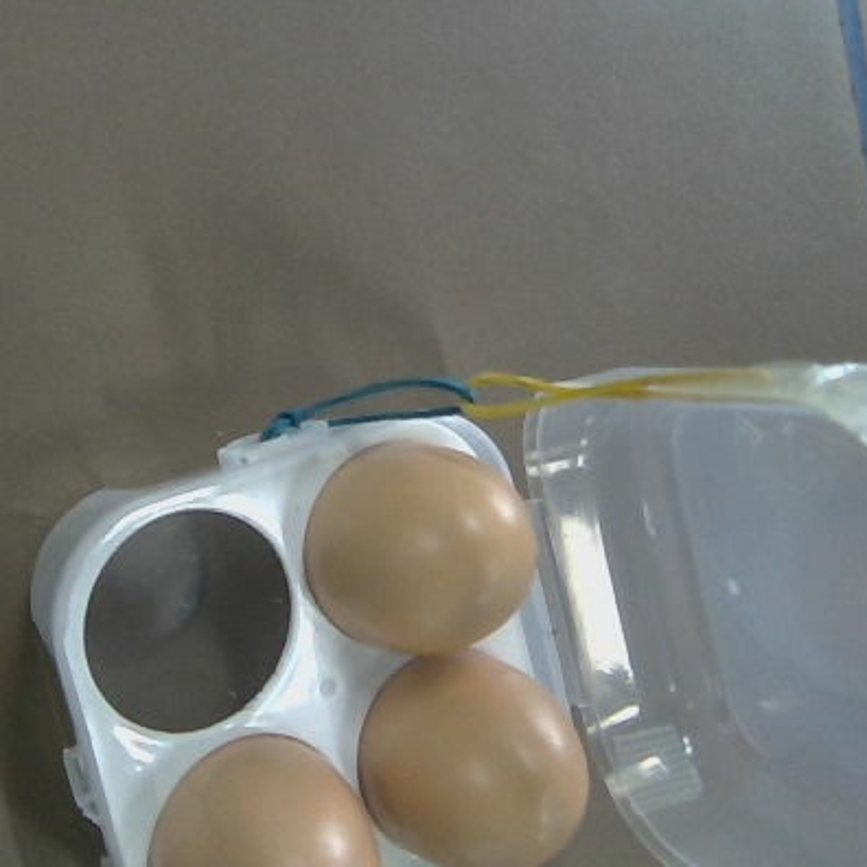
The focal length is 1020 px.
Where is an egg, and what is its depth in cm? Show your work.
Position in the image: (474, 765)
Endpoints: (368, 712), (582, 819)
Size in pixels = sqrt((582 - 368)^2 + (819 - 712)^2) = 239 px
Actual size ≈ 4.6 cm
Depth = focal length * actual size / size in pixels = 1020 * 4.6 / 239 = 19.6 cm
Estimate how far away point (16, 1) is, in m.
0.216
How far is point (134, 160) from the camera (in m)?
0.227
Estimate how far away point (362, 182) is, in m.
0.252
